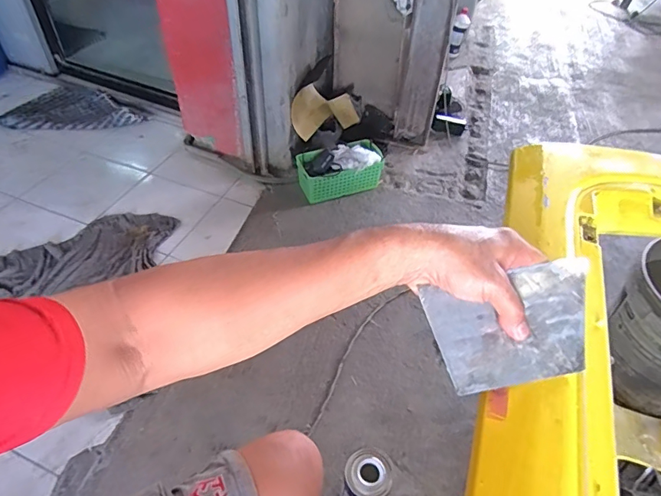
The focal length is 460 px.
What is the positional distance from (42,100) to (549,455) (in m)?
2.356

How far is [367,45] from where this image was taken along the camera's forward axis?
6.092 feet

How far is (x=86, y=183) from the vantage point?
1.676 metres

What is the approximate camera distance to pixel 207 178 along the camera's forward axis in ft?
5.518

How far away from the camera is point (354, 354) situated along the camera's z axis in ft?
3.893

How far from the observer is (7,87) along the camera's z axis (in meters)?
2.125

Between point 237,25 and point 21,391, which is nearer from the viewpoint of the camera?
point 21,391

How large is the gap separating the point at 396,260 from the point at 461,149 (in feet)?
5.794

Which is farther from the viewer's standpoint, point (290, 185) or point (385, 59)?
point (385, 59)

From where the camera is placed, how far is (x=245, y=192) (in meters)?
1.649

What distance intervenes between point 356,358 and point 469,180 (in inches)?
39.27

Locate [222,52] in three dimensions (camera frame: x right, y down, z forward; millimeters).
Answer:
(-371, -673, 1577)

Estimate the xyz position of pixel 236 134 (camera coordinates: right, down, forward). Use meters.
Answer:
(-0.347, -0.422, 1.702)

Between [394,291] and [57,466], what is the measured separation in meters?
0.925

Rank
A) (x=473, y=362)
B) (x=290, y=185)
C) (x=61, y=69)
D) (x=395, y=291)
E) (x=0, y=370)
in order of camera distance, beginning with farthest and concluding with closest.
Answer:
(x=61, y=69), (x=290, y=185), (x=395, y=291), (x=473, y=362), (x=0, y=370)

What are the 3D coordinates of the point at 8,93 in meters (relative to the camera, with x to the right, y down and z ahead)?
(-1.480, -0.712, 2.106)

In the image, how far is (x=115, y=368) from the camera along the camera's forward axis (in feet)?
0.993

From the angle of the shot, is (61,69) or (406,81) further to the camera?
(61,69)

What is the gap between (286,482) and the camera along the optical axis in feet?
1.602

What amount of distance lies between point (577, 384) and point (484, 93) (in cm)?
236.5

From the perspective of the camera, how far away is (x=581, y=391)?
0.392 metres

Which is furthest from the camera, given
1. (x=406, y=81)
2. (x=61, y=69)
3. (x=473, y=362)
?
(x=61, y=69)

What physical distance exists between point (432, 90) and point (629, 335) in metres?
1.206
